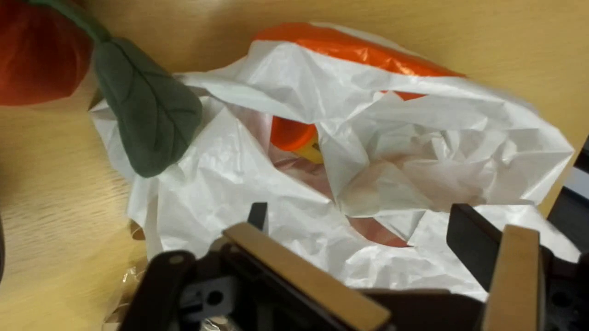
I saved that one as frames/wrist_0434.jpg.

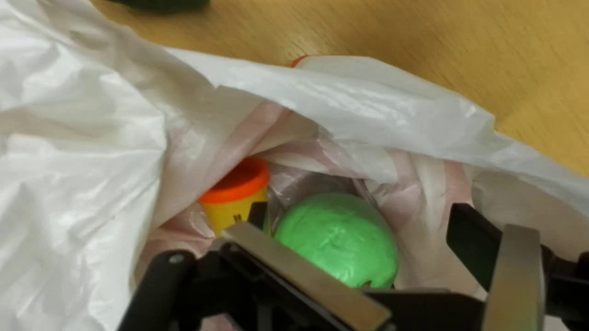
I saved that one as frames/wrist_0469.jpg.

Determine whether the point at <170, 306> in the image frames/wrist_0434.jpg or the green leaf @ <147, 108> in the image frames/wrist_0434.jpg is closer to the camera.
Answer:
The point at <170, 306> in the image frames/wrist_0434.jpg.
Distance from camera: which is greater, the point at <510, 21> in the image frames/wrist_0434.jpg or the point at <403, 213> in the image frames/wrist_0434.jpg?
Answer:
The point at <510, 21> in the image frames/wrist_0434.jpg.
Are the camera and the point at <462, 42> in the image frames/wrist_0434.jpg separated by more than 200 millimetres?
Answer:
Yes.
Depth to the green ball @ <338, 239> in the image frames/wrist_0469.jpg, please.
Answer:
About 183 millimetres.
